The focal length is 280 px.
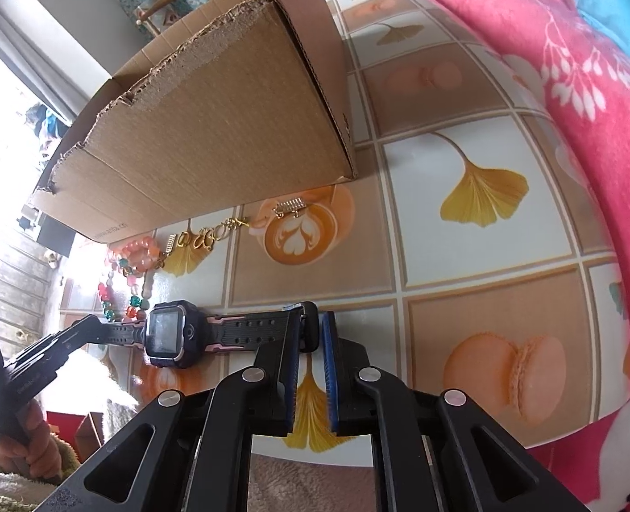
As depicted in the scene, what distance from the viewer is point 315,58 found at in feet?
0.321

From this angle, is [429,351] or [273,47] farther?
[429,351]

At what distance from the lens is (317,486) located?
0.104 metres

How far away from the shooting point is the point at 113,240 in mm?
240

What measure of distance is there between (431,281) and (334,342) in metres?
0.053

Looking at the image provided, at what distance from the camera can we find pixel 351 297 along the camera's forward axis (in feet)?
0.421

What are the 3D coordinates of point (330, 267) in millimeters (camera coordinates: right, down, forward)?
(8, 6, 139)

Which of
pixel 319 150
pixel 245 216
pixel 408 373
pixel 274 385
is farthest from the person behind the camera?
pixel 245 216

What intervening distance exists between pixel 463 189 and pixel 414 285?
0.185ft

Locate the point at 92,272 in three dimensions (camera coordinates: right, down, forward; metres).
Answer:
(-0.264, 0.020, 0.246)

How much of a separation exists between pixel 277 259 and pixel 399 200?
0.074m

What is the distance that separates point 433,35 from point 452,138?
0.140 metres

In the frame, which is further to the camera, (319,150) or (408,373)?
(319,150)

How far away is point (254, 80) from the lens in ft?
0.314

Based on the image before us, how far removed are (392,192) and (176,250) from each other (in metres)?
0.159

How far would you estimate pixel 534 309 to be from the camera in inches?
3.54

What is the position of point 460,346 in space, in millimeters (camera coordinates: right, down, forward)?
(62, 38, 101)

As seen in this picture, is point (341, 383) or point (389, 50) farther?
point (389, 50)

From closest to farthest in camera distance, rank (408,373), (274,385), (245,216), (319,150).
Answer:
(274,385)
(408,373)
(319,150)
(245,216)

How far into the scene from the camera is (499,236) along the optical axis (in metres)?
0.108

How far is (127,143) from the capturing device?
120 millimetres

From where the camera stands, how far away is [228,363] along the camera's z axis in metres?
0.138

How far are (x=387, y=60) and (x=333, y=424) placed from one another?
0.250 metres
